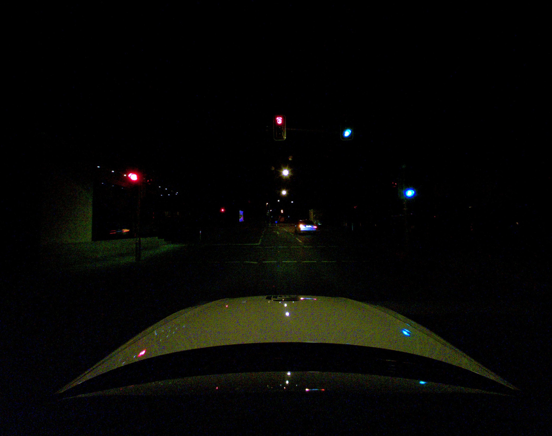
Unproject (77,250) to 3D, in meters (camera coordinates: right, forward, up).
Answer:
(-6.66, 6.80, -1.11)

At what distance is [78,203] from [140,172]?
9.81 ft

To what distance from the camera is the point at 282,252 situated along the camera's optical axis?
939 centimetres

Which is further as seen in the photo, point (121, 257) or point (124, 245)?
point (124, 245)

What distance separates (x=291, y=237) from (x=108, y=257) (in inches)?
452

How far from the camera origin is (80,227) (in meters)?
6.92

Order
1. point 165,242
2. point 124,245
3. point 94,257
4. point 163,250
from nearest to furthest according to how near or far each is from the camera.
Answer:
1. point 94,257
2. point 124,245
3. point 163,250
4. point 165,242

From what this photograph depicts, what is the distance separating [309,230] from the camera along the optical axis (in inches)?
743

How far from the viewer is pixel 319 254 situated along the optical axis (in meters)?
8.68

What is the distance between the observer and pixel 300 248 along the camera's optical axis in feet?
34.5

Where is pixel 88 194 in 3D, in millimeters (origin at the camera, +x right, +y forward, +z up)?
(-6720, 7263, 785)

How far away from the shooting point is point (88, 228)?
721 cm

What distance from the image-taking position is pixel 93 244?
24.3 feet

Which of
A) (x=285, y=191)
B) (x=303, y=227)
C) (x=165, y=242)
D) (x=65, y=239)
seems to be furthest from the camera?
(x=285, y=191)

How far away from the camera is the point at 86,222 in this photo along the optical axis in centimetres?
709

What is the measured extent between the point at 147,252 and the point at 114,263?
7.23 ft

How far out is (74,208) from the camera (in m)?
6.76

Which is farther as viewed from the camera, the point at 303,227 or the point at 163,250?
the point at 303,227

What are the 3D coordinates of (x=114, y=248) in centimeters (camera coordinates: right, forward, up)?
(-663, 827, -127)

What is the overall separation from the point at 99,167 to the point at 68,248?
2.71 m

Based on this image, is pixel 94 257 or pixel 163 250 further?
pixel 163 250

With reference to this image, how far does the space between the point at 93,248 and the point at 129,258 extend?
3.72ft

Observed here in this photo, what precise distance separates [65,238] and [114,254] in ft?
6.48
